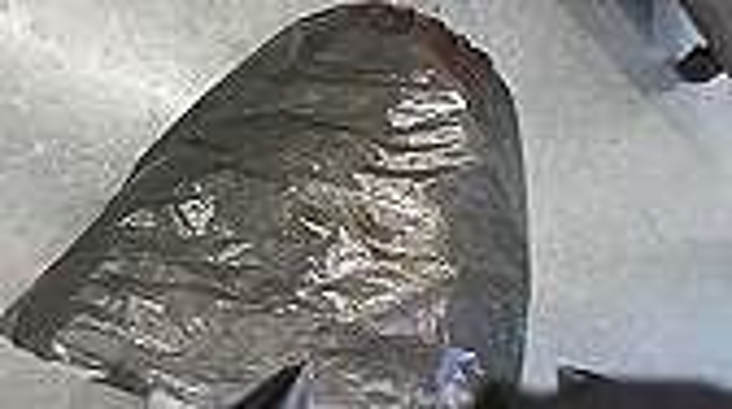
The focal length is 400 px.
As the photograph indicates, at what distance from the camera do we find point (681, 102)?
3.243 ft

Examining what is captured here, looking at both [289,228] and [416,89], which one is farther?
[416,89]

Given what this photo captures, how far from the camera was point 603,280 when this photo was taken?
27.81 inches

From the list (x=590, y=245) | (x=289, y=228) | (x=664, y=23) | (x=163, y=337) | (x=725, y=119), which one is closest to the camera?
(x=163, y=337)

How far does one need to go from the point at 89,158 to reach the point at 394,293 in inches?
9.92

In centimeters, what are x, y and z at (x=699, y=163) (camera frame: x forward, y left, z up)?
(102.5, -86.6, 10.8)

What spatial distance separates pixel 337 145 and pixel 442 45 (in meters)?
0.104

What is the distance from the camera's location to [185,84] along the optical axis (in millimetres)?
337

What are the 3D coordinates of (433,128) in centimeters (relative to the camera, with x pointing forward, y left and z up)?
(23.1, -4.0, 4.5)

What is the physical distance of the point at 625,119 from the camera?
802 mm

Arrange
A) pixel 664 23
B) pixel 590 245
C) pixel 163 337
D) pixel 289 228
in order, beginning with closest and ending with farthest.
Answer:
pixel 163 337
pixel 289 228
pixel 590 245
pixel 664 23

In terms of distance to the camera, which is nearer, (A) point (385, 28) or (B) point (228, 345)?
(B) point (228, 345)

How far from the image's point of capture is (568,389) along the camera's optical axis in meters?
0.091

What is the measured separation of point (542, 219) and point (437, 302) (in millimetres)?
465

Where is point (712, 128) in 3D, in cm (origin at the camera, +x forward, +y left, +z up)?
(110.4, -96.9, 21.4)

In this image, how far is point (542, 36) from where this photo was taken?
0.654 meters

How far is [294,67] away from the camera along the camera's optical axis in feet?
0.848

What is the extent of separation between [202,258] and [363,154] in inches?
3.83

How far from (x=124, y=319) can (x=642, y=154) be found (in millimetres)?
973

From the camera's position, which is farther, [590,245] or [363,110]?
[590,245]

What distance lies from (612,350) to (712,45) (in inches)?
26.35

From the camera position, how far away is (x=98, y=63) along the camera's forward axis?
30.5 cm

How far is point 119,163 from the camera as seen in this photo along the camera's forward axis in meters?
0.305
